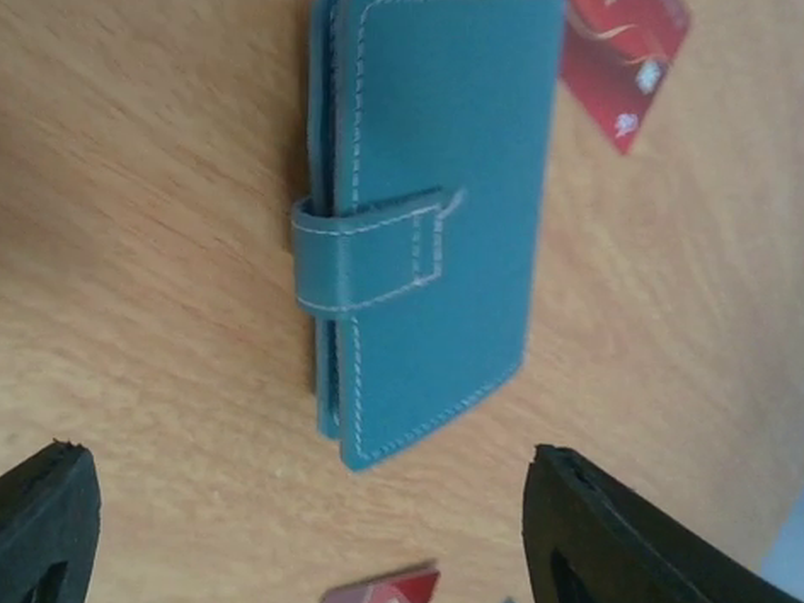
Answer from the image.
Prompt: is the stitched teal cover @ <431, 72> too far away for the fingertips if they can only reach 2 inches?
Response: Yep.

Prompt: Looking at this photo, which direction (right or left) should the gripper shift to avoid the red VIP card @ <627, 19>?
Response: Left.

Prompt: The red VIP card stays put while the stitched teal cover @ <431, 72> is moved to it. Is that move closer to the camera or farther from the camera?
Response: Farther.

